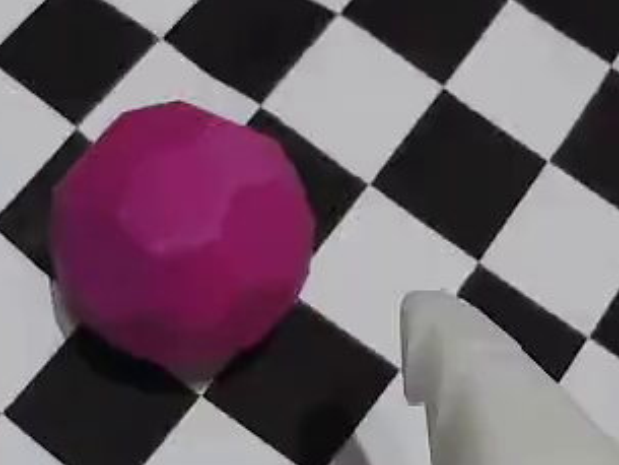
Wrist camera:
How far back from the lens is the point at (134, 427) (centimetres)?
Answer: 15.2 cm.
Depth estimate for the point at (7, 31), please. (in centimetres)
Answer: 17.2 cm.
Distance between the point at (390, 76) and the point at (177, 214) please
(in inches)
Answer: 2.2 in.
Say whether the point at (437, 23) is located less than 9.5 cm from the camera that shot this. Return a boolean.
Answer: False
